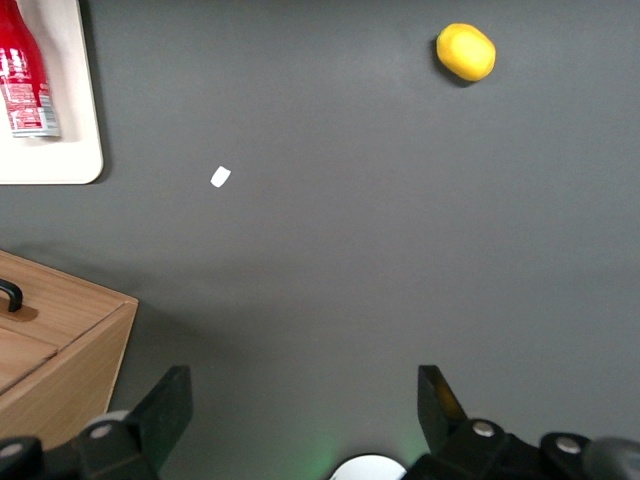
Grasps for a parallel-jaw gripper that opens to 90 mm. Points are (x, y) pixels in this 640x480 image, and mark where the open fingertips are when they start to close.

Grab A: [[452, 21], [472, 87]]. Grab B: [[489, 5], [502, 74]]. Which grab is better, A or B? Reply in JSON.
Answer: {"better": "A", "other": "slips"}

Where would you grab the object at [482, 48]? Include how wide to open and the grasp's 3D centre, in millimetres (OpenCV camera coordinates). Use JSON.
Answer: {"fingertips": [[446, 79], [480, 28]], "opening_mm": 75, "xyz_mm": [182, -245, 504]}

